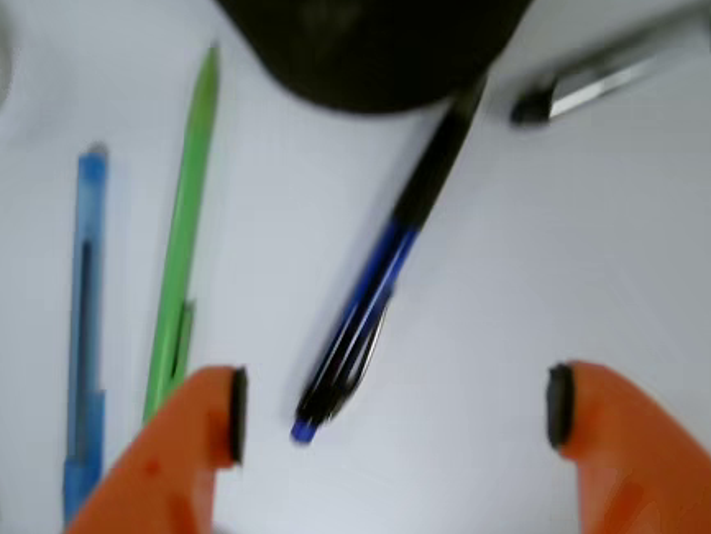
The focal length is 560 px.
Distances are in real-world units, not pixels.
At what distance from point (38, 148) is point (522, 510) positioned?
198 millimetres

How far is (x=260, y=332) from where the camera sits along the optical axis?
183mm

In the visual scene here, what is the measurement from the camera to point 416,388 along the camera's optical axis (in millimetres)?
178

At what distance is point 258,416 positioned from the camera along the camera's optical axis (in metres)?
0.184

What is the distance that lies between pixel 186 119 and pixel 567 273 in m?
0.131

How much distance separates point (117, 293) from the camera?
187 millimetres

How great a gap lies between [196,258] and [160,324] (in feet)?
0.080

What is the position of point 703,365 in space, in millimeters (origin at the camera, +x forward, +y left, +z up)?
(171, -99, -28)

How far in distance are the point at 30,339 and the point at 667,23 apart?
0.229 meters

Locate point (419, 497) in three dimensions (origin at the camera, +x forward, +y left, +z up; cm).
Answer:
(18.0, -1.9, -7.1)

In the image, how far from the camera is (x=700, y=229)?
6.72 inches

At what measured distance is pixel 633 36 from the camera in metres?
0.172

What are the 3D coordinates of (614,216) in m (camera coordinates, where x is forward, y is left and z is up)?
(0.172, -0.076, 0.015)

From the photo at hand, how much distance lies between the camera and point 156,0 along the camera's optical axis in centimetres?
18.4

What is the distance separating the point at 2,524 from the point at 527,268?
20.0cm

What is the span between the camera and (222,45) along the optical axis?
182 millimetres

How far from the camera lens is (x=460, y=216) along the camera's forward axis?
6.92 inches

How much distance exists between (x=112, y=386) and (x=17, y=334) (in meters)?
0.040
